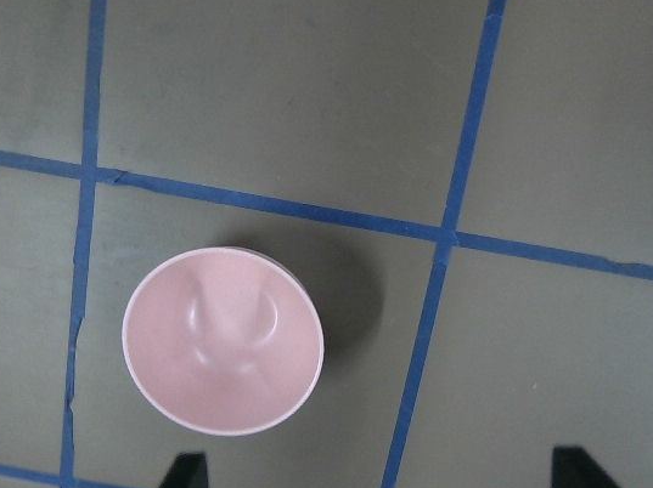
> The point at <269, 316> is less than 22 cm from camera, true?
no
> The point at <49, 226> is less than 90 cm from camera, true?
yes
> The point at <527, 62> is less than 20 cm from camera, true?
no
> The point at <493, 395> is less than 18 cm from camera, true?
no
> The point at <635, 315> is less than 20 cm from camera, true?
no
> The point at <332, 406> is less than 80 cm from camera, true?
yes
